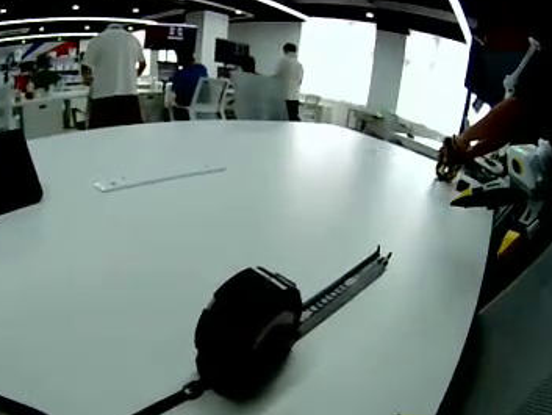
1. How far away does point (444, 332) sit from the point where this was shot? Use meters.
0.340
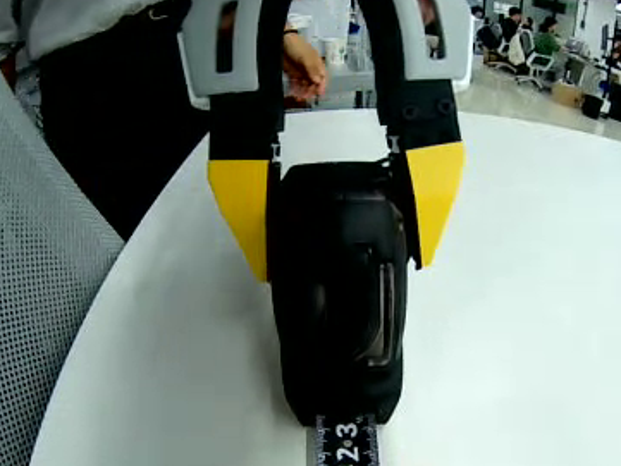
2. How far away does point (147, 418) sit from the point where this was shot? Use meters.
0.140
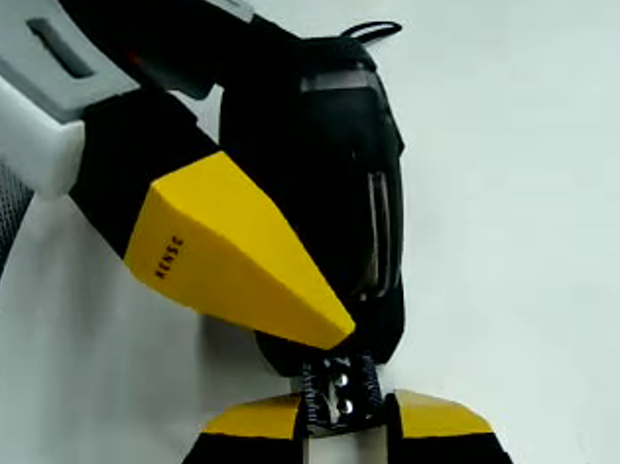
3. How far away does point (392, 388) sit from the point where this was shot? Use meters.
0.128
